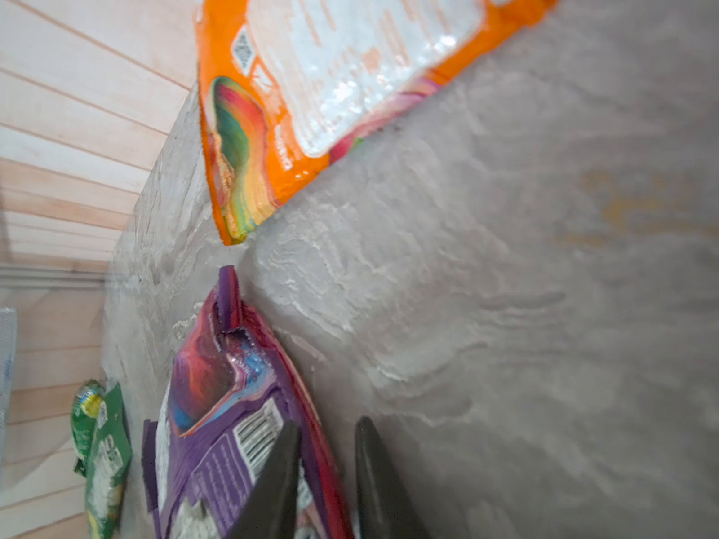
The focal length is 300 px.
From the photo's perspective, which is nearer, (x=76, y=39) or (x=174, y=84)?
(x=76, y=39)

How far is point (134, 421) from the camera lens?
0.323m

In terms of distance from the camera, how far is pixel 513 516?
2.78 inches

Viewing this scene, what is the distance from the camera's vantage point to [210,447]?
0.120 meters

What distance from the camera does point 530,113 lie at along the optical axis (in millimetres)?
74

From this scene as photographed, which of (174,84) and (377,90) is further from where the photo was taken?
(174,84)

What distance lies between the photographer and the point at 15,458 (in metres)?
0.514

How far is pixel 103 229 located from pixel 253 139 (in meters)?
0.520

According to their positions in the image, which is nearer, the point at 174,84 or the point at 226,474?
the point at 226,474

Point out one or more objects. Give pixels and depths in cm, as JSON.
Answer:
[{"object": "purple packet", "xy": [221, 421], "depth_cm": 12.1}, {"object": "orange packet", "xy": [313, 93], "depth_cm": 9.5}]

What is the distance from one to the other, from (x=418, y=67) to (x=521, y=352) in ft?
0.230

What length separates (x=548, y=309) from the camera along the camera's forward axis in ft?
0.226

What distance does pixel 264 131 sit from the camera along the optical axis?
0.118 m

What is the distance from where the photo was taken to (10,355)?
1.528 ft

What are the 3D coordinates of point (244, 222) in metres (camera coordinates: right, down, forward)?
(-0.057, -0.021, 0.141)

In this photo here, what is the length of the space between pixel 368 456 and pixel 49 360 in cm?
84.2

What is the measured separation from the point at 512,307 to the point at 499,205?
23mm

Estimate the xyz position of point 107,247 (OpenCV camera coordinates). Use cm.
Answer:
(-48.8, -4.0, 53.1)
